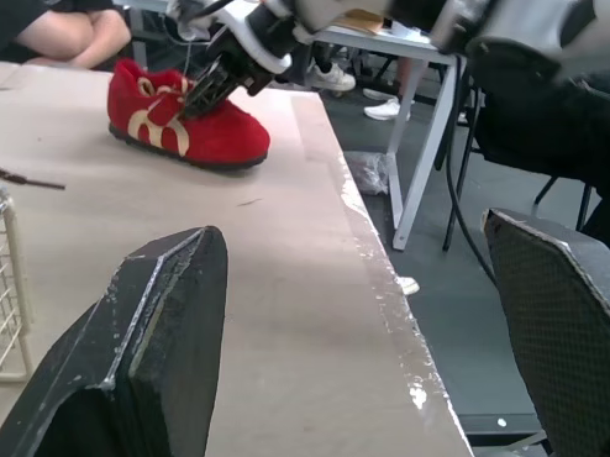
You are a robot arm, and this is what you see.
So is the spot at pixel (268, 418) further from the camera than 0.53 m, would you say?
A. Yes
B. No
B
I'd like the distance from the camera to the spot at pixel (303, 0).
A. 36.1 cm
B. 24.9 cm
A
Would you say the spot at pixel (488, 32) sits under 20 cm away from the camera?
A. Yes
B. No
B
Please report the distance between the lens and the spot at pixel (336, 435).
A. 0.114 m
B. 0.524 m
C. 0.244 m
C
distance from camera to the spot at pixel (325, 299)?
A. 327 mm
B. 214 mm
A
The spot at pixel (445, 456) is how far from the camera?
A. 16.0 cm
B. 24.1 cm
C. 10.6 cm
B
